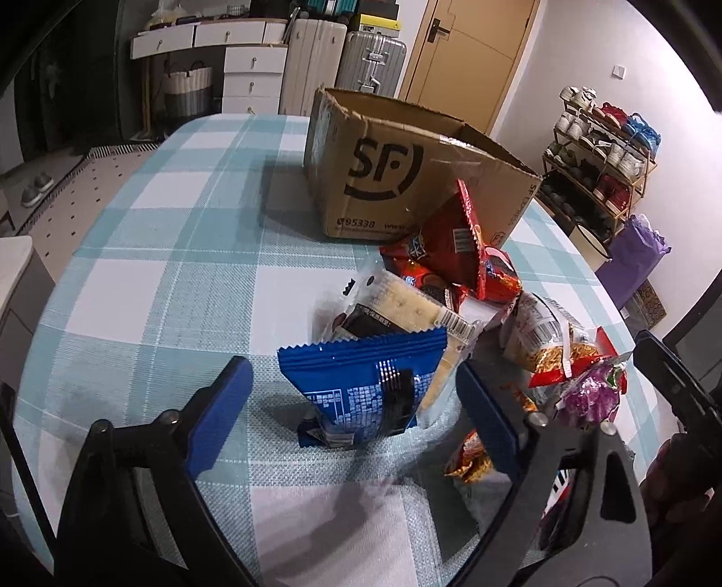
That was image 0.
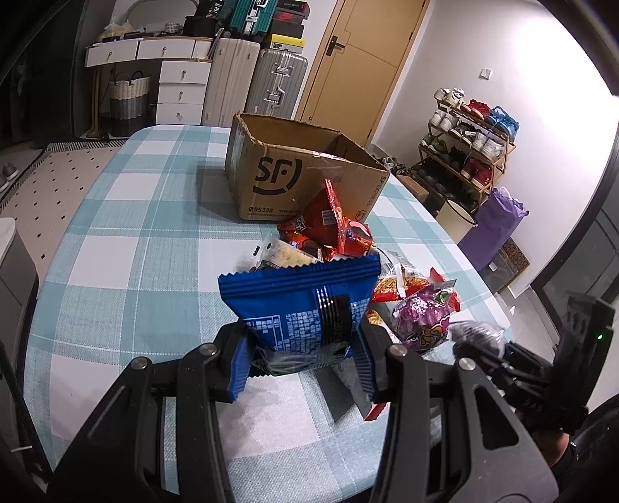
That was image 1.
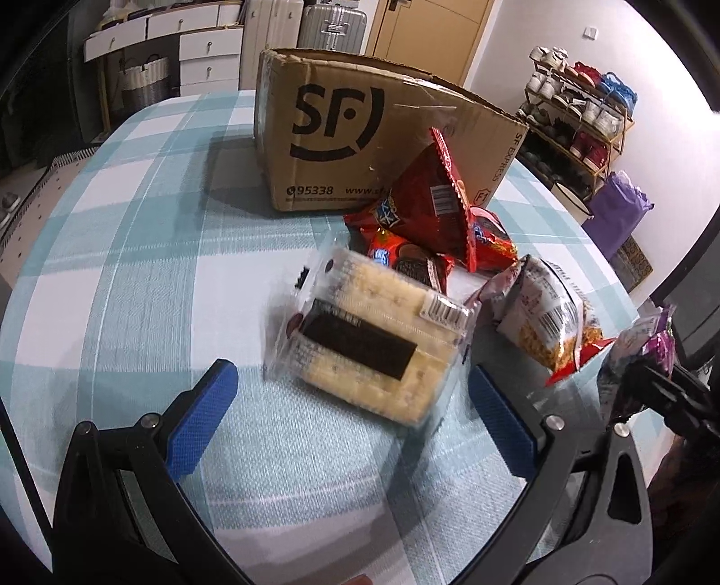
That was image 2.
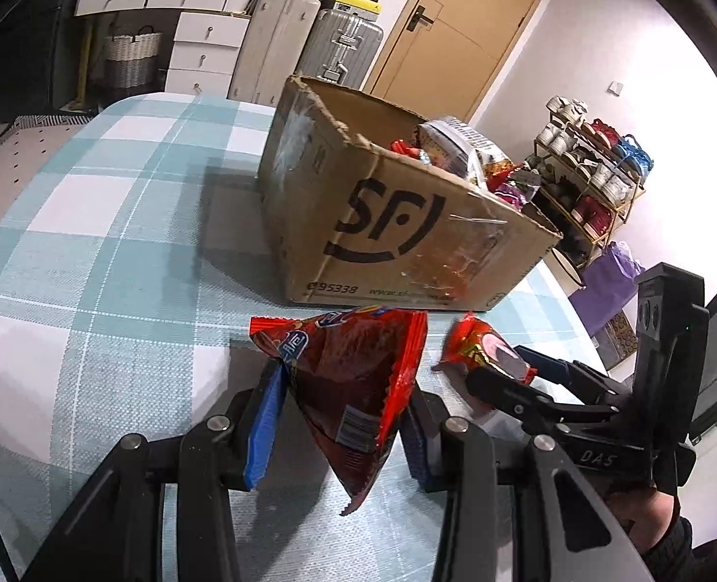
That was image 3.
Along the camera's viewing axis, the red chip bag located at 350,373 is 9.2 centimeters out.
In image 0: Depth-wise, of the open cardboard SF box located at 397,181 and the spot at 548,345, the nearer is the spot at 548,345.
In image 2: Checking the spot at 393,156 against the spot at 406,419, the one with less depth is the spot at 406,419.
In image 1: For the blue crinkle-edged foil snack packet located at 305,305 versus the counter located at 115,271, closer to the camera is the blue crinkle-edged foil snack packet.
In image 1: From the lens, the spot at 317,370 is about 18.3 centimeters away.
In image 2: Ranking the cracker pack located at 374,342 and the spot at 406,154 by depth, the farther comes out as the spot at 406,154.
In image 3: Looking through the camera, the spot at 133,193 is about 16.0 centimeters away.
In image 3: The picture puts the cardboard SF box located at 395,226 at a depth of 14.1 centimeters.
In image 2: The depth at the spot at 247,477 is 9.4 centimeters.
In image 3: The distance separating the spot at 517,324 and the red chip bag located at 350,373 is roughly 22.9 centimeters.
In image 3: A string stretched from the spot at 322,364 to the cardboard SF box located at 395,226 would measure 7.5 centimeters.
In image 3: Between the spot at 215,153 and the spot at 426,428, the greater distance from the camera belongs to the spot at 215,153.
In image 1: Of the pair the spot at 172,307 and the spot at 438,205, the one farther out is the spot at 438,205.
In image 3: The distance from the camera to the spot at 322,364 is 10.1 centimeters.
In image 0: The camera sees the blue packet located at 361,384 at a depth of 9.6 centimeters.
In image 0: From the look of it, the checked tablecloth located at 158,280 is 16.1 centimeters from the camera.
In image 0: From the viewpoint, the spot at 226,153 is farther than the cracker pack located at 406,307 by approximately 14.7 centimeters.
